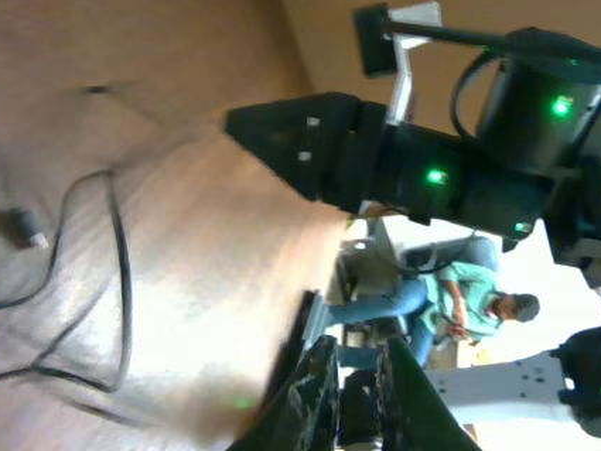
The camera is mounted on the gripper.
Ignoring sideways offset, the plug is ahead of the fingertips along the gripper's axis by 203 mm.
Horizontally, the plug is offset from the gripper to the left.
